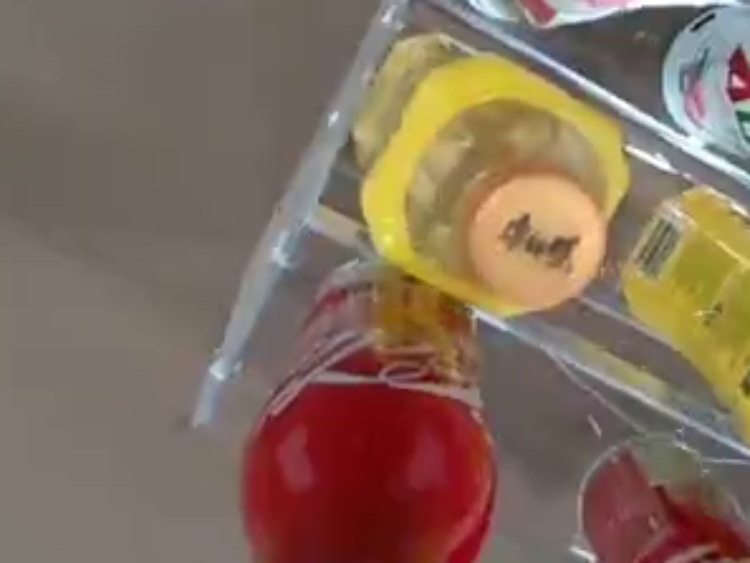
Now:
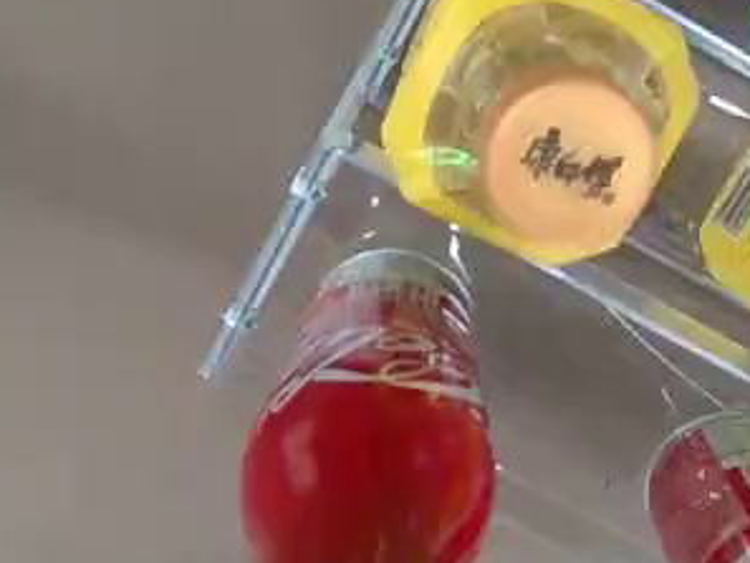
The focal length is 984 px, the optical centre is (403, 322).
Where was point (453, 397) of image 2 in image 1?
moved
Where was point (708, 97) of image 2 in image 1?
[624, 149]
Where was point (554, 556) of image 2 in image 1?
out of view
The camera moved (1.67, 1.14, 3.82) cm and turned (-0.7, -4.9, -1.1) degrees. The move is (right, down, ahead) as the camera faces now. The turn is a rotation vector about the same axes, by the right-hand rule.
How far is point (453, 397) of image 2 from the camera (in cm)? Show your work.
Same point in image 1: it moved, so can't triangulate
Depth by eye ≈ 19.0 cm
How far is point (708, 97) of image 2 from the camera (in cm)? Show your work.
Same point in image 1: (624, 149)
Lens distortion: small
With the camera's turn undone = (624, 149) rotated by (0.7, 4.9, 1.1) degrees = (718, 138)
Disparity in y = 138 - 97 = 41 px
Pixels from centre = 138 - 322 = -184 px
Depth = (focal length * move down - pixels from centre * move ahead) / disparity = (984 * 1.14 - (-184) * 3.82) / 41 = (1121.76 - (-702.88)) / 41 = 1824.64 / 41 = 44.5 cm
